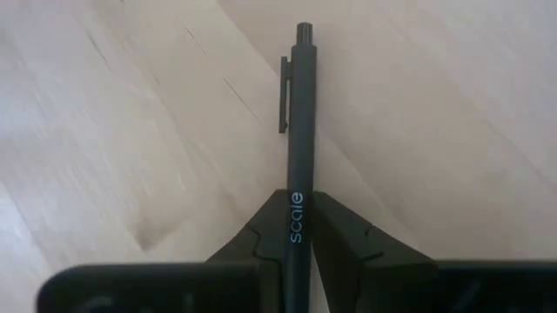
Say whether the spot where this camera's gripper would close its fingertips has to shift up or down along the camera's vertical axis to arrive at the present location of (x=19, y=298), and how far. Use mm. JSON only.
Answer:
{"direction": "down", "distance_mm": 41}

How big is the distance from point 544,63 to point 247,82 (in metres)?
0.094

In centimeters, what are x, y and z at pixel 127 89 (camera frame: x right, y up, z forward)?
(-6.0, 2.6, 11.3)

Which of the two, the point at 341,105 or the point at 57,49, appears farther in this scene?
the point at 57,49

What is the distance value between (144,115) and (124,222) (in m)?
0.043

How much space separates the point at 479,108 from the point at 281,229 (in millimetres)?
73

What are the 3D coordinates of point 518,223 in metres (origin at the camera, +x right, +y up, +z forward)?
(0.073, -0.021, 0.086)

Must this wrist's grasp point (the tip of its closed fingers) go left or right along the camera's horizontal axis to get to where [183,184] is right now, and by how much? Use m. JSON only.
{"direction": "left", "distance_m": 0.046}

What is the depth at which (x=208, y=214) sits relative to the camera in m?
0.104

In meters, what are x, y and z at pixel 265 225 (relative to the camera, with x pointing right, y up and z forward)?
(-0.003, -0.018, 0.072)

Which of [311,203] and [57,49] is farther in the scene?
[57,49]

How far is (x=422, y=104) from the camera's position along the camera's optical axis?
0.092 m

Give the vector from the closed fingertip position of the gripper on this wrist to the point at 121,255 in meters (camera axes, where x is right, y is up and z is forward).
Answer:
(-0.072, -0.020, 0.001)

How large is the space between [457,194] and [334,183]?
0.038m

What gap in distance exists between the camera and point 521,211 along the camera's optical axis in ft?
0.280

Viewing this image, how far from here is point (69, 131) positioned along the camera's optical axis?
11.7 cm

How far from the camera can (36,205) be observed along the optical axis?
118mm

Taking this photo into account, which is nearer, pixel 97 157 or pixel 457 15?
pixel 457 15

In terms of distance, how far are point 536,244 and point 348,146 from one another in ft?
0.206

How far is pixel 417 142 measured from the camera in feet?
0.301

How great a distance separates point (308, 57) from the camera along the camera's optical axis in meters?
0.097

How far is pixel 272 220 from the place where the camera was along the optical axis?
7.5 cm

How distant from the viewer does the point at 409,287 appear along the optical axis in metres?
0.045

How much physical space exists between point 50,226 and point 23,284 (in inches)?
1.07

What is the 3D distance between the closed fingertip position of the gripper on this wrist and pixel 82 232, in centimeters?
9.0
